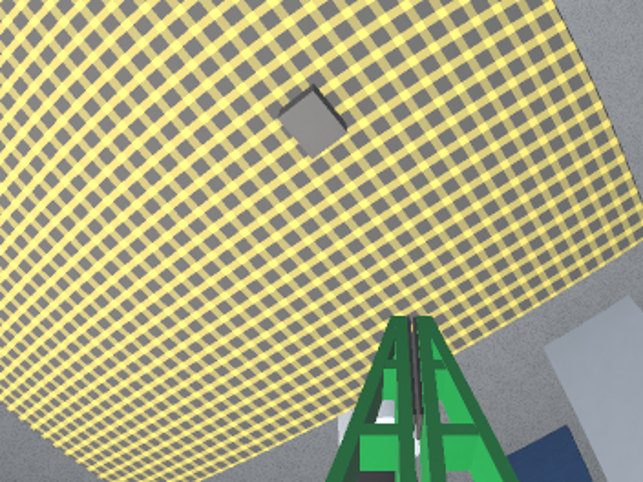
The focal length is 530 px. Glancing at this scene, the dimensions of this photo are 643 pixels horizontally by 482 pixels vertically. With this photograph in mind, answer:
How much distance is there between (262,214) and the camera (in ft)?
1.330

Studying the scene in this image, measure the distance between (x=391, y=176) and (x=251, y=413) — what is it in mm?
284

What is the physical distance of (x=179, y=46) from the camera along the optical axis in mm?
342

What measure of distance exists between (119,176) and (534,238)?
13.34 inches

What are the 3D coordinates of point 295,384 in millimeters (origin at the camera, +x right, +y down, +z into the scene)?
(-26, 137, 493)

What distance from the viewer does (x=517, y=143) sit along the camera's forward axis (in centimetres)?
37.6

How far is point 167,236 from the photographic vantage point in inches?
16.31

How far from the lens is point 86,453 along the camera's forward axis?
0.556m

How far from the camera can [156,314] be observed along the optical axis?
1.485 feet

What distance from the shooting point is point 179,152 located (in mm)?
380

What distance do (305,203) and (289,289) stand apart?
3.15 inches

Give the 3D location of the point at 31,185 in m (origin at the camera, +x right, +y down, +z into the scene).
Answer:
(-0.239, -0.046, 0.390)

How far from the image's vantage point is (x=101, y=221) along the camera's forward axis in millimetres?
407
